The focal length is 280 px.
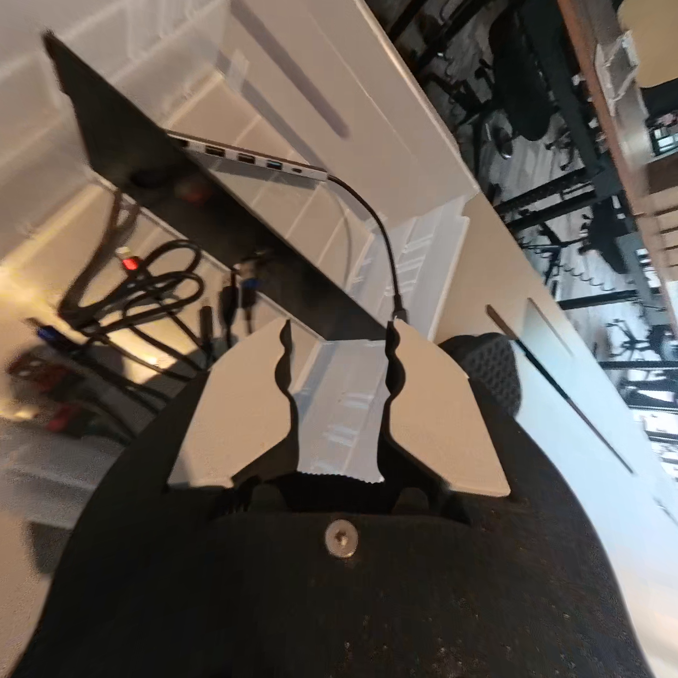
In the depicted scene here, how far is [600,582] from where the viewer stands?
1.94 inches

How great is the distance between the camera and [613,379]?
3601 millimetres

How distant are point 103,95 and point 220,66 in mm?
150

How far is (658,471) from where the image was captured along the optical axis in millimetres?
1061

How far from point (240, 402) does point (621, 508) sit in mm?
1109

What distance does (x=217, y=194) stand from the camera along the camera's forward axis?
134 mm

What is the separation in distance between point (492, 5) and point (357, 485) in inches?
154.18

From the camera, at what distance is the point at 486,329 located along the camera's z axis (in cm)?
42.8

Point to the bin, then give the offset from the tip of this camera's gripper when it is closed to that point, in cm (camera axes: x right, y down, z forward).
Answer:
[411,110], offset (4.9, -14.9, 5.1)

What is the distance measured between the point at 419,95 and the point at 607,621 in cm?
25.1

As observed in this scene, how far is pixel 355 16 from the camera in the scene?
0.166 m

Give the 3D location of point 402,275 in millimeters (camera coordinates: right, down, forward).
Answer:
(50, -50, 224)

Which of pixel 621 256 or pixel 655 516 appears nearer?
pixel 655 516

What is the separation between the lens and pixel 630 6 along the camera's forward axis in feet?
3.235

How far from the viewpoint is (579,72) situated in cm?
113.3

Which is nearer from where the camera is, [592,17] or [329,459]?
[329,459]

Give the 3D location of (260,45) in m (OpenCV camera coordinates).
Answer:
(-0.053, -0.200, 0.193)

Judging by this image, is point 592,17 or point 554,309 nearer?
point 554,309
